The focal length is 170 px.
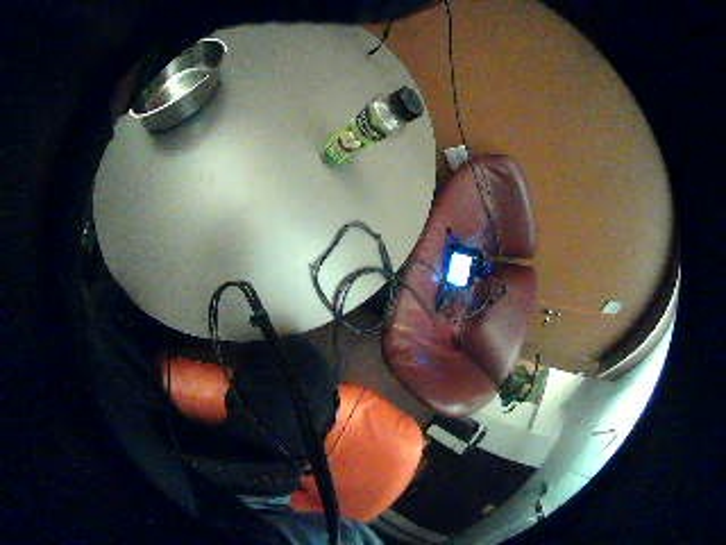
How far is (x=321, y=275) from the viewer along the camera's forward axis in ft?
0.961

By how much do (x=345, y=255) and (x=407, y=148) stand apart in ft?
1.064

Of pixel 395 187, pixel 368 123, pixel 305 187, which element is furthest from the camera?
pixel 395 187

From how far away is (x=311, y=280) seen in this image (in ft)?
0.920

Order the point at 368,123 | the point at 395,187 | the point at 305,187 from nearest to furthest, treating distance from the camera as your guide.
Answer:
the point at 368,123, the point at 305,187, the point at 395,187

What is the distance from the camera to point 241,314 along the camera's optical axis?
216mm

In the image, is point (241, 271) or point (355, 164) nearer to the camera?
point (241, 271)

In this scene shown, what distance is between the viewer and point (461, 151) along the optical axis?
60.3 cm

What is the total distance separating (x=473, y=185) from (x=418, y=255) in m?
0.321

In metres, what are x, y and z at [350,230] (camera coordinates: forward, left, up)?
(0.321, 0.034, 0.061)

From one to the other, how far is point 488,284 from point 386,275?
400 millimetres

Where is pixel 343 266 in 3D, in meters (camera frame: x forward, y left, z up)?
(0.316, 0.046, -0.008)

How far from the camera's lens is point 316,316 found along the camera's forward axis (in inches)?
11.37

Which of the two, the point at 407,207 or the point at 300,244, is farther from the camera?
the point at 407,207

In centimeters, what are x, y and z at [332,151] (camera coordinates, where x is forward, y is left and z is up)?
(24.4, 5.9, 18.1)

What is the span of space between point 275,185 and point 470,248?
1.775ft

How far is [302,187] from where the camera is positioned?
257 millimetres

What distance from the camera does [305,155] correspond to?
253 millimetres

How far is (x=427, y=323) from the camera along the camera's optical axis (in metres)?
0.429

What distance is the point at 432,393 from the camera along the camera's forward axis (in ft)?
1.015

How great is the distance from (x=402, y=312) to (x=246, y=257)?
0.349 meters

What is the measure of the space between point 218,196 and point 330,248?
0.194 m

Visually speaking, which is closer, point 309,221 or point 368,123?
point 368,123
